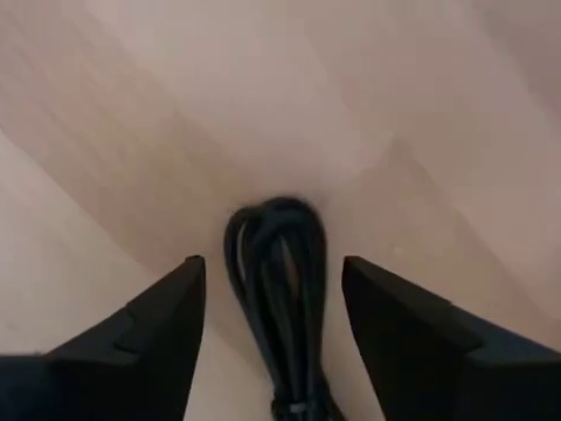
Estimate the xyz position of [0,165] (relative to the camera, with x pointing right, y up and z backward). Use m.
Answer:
(-0.095, 0.015, -0.119)

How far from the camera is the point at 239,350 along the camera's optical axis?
141 mm

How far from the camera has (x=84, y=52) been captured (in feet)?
0.388

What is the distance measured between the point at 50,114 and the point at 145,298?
0.084 m

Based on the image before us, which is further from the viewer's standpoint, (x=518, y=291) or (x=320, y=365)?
(x=518, y=291)

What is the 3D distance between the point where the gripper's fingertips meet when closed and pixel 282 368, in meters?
0.039

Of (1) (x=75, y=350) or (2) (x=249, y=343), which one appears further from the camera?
(2) (x=249, y=343)

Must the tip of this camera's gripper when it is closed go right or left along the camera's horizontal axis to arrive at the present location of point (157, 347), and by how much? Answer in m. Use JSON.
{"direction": "left", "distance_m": 0.021}

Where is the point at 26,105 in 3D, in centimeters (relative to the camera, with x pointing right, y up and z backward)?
(-8.4, 3.5, -11.8)

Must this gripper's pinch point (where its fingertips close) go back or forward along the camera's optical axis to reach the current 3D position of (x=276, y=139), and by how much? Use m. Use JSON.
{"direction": "forward", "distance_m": 0.022}

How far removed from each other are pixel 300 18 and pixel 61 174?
0.318 ft

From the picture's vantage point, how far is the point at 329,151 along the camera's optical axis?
5.33 inches

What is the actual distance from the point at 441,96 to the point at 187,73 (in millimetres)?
89

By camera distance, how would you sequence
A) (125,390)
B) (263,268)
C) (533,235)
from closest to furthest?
(125,390) → (263,268) → (533,235)

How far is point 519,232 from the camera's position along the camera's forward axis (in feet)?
0.495

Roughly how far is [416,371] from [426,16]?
4.58 inches

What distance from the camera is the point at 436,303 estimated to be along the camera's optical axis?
0.080 metres

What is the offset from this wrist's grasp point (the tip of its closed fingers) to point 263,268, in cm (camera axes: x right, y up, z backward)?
(-0.7, -0.1, -1.7)

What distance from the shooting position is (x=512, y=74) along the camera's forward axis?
141 mm

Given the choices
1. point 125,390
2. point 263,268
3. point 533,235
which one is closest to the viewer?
point 125,390

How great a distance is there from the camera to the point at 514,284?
0.504 ft

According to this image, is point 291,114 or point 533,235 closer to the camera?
point 291,114

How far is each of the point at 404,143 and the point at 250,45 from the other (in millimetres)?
64

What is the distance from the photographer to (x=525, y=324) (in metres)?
0.157

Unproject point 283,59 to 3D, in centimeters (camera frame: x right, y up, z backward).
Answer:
(0.1, 5.1, -12.8)

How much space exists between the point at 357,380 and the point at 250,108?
11.1cm

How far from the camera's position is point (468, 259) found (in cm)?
14.9
